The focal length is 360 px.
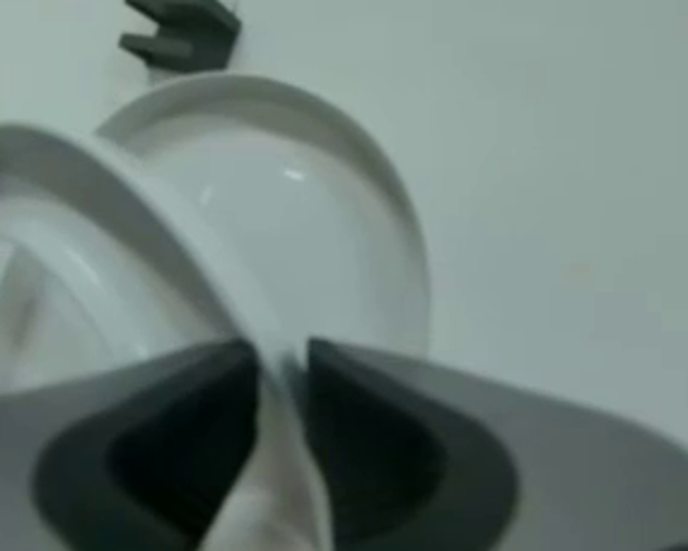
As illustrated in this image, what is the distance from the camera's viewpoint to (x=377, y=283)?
0.26 m

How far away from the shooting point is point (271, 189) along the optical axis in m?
0.27

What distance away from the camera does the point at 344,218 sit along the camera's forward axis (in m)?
0.26

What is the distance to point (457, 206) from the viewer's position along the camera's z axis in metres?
0.40

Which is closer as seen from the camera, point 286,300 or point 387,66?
point 286,300

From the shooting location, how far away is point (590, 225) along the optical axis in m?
0.38

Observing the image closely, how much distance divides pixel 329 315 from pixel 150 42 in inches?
16.83

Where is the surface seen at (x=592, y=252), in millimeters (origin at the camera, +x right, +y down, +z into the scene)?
(275, -12, 379)

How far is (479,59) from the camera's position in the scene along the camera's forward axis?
0.37 m

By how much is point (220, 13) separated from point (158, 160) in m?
0.26

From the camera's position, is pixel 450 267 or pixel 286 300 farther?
pixel 450 267

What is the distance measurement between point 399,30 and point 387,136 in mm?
137

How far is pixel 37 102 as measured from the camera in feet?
1.76

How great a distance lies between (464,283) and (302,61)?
33.8cm

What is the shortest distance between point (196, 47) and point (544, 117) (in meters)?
0.47

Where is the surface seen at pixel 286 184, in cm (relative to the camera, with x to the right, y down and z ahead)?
(-4.3, -6.8, 26.7)

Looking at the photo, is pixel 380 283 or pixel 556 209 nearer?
pixel 380 283

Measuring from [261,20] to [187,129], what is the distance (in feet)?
0.88

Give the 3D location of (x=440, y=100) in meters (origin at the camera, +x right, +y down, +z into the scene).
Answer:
(0.118, -0.195, 0.385)

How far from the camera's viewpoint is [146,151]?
275mm

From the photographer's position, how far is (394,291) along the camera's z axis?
0.25 meters
